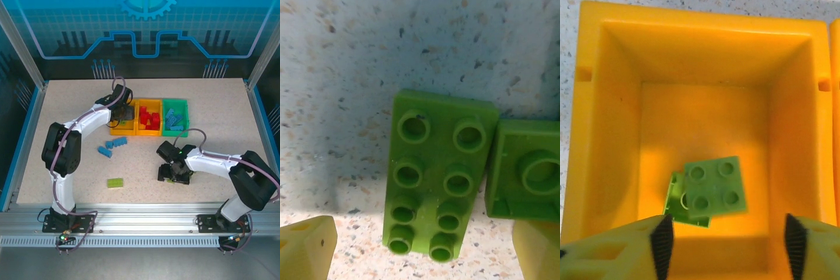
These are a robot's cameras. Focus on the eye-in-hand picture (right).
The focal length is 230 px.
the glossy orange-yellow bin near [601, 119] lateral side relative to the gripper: Left
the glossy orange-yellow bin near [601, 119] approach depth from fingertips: 0.031 m
